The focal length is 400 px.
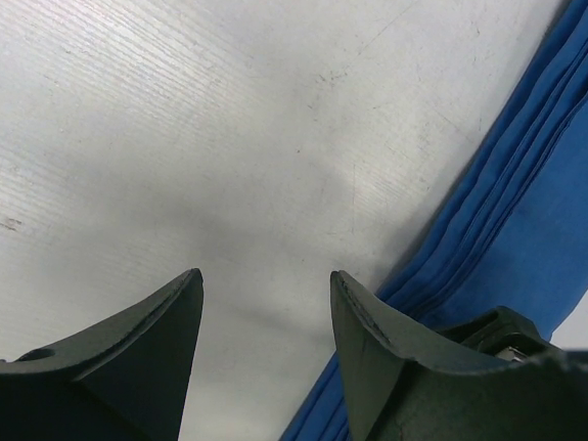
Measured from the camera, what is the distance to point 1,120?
0.179 m

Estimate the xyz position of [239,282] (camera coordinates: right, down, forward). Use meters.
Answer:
(-0.034, 0.039, 0.249)

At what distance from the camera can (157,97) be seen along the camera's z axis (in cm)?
20.3

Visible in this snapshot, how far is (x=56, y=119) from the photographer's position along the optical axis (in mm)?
188

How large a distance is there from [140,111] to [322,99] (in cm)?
10.3

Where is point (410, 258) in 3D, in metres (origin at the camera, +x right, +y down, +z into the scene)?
(0.086, 0.028, 0.300)

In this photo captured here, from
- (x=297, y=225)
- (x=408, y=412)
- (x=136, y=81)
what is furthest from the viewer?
(x=297, y=225)

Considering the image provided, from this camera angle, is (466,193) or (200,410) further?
(466,193)

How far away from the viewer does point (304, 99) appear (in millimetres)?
234

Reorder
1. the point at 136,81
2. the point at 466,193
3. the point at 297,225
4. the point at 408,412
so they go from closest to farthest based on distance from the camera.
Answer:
the point at 408,412 < the point at 136,81 < the point at 297,225 < the point at 466,193

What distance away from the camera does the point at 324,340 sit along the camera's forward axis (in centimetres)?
28.9

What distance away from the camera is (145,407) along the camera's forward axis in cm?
8.7

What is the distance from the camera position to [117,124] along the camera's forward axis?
7.82 inches

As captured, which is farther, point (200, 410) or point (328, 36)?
point (200, 410)

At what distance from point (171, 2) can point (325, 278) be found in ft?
0.606

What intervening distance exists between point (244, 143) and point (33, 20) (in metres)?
0.112

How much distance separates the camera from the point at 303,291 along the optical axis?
27.0cm

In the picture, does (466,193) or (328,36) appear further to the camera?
(466,193)

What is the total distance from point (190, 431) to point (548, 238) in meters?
0.285

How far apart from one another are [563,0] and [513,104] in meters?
0.080

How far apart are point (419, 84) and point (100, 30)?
18.8 centimetres

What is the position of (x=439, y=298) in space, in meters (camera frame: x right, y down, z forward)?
(0.100, 0.053, 0.278)

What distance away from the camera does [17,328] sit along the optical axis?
8.04 inches
